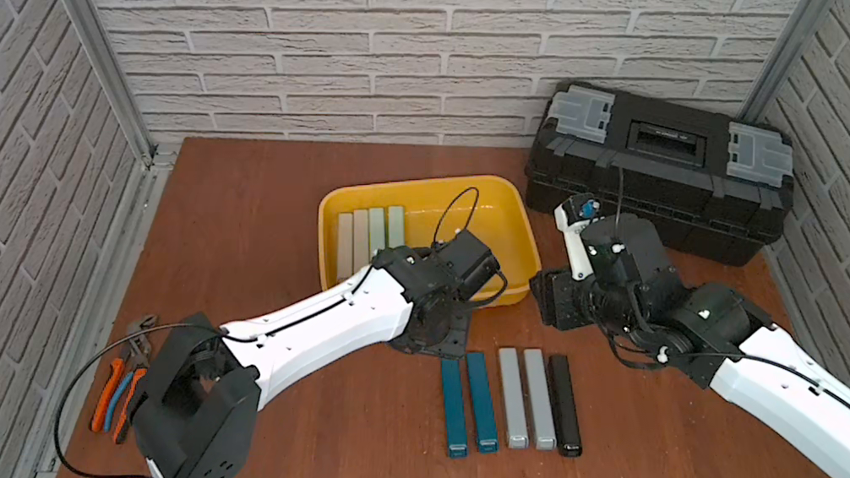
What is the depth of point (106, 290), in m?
1.064
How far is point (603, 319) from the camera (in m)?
0.630
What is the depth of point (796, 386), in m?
0.475
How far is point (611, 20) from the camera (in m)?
1.050
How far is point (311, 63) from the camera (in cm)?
112.2
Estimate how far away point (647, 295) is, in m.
0.562
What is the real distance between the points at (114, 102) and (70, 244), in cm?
28.5
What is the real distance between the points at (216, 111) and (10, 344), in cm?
54.6
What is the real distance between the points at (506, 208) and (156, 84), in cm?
69.3
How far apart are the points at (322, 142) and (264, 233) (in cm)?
24.2
